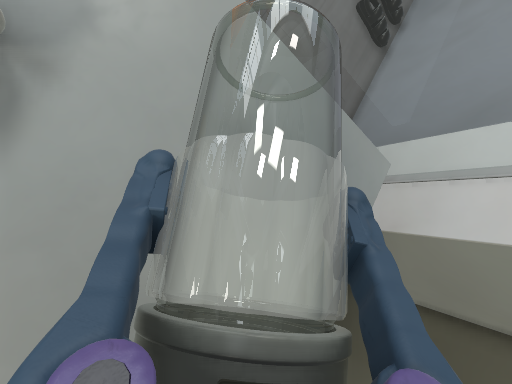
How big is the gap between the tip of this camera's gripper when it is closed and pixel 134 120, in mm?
124

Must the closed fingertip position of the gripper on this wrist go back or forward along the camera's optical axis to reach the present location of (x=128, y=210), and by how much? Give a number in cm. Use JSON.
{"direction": "back", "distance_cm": 4.4}

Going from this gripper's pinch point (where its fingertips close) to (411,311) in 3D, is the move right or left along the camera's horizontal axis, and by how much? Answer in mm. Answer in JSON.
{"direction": "right", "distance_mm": 46}

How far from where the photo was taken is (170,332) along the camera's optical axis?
0.243 feet

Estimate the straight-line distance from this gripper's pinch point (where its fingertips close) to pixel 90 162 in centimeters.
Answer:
12.7

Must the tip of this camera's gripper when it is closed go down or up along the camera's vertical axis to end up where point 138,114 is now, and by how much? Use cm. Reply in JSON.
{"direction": "up", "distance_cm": 5.9}

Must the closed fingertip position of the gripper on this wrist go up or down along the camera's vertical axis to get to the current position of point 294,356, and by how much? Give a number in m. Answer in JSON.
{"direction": "down", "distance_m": 0.040}

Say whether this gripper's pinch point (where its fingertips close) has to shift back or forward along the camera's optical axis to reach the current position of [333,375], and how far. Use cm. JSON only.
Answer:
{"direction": "back", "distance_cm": 5.8}

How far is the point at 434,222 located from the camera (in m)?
0.35

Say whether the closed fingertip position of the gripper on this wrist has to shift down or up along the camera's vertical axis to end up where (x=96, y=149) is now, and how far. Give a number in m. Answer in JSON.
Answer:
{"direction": "up", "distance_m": 0.031}

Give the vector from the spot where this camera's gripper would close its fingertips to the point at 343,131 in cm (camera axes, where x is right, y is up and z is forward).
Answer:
(9.7, 6.9, 17.1)

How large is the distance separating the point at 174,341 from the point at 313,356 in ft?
0.12

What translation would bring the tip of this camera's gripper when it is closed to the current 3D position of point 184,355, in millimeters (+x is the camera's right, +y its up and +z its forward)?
(-18, -40, -64)

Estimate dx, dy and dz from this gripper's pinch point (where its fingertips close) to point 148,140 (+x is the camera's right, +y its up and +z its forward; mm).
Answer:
(-80, 41, 72)

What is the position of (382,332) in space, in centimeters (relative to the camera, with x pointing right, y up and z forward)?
(3.6, -4.0, 8.0)

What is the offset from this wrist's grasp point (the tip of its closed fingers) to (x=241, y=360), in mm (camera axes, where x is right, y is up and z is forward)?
(-3, -39, -67)

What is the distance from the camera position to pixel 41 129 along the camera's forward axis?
0.18 metres

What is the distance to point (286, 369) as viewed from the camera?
0.07m
